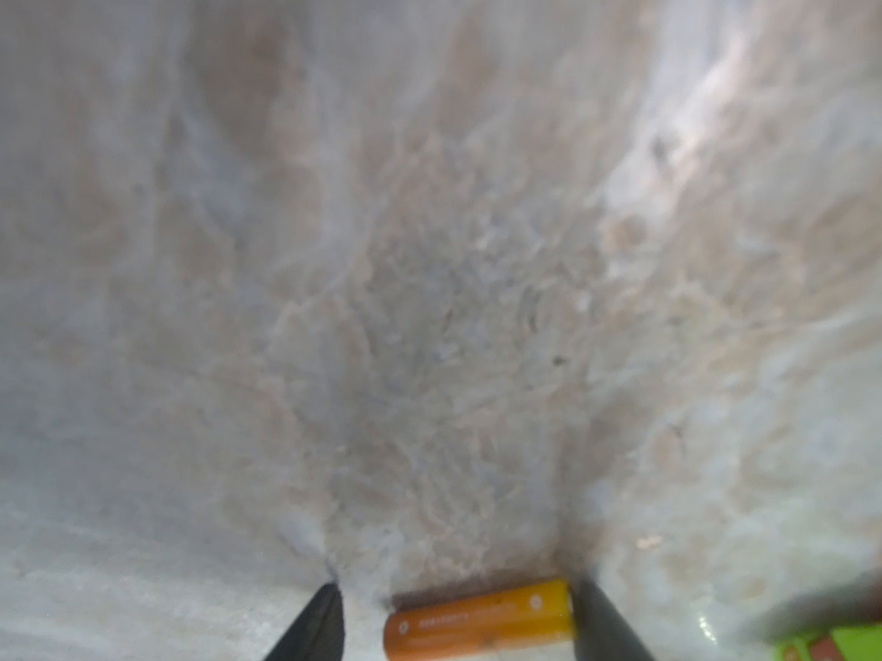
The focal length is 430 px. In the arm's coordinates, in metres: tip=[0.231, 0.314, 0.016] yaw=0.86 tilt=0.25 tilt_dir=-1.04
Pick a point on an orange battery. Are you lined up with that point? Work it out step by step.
Orange battery: at (527, 615)
Going straight down, the gripper lands at: (453, 609)
Error right in the image: about 0.016 m
Error up in the image: about 0.004 m
Image right, in the arm's axes = (cos(yaw), sin(yaw)) = (cos(0.86), sin(0.86)) = (0.652, 0.758)
Image up, in the arm's axes = (-sin(yaw), cos(yaw)) = (-0.758, 0.652)
Move = error right * image right + error up * image up = 0.016 * (0.652, 0.758) + 0.004 * (-0.758, 0.652) = (0.007, 0.015) m
Target = tip + move = (0.231, 0.314) + (0.007, 0.015) = (0.238, 0.329) m
Length of the move = sqrt(0.007^2 + 0.015^2) = 0.017 m
Lined up (within 0.02 m)? 0.017 < 0.02, so yes
